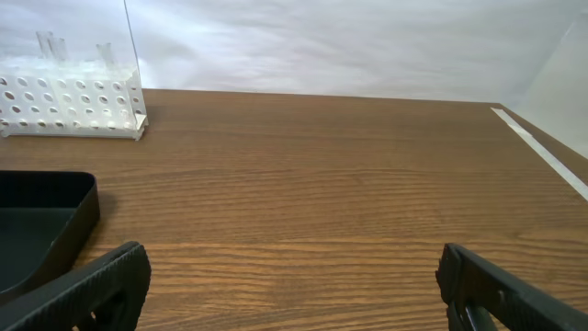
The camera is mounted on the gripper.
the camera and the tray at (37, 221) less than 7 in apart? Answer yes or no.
no
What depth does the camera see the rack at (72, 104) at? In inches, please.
It's about 15.5 in away.
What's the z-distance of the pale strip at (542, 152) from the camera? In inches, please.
I'd say 20.2 in.
